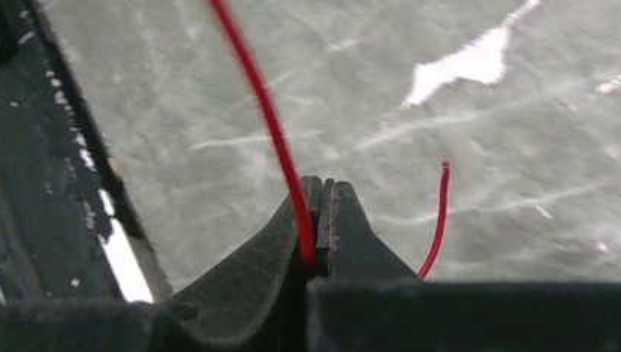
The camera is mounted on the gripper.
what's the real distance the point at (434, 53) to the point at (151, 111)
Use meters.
That's roughly 0.112 meters.
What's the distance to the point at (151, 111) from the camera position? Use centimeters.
Around 25.1 centimeters.
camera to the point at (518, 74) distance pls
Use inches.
7.5 inches from the camera.
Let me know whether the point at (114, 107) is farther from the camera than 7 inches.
Yes
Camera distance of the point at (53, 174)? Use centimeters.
About 26.5 centimeters.
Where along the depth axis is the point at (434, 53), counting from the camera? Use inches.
Maybe 8.0 inches.
